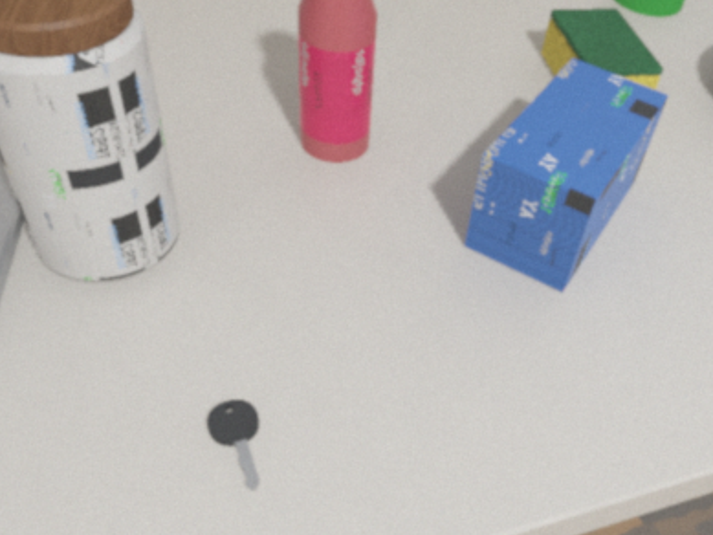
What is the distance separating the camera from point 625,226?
48.2 centimetres

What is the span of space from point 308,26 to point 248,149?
0.327 feet

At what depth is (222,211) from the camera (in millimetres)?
474

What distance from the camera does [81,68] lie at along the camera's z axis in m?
0.34

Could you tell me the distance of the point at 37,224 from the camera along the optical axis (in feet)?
1.32

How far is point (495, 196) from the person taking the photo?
42.4 centimetres

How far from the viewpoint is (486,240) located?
44.7cm

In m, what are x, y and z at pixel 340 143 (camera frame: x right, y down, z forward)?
(-0.010, -0.080, 0.501)

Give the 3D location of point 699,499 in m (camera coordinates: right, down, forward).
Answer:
(0.609, 0.412, 1.285)

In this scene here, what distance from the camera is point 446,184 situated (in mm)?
503

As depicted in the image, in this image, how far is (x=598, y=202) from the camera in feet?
1.31

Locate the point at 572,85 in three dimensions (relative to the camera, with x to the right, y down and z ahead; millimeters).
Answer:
(133, -112, 464)

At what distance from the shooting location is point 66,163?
0.37 m
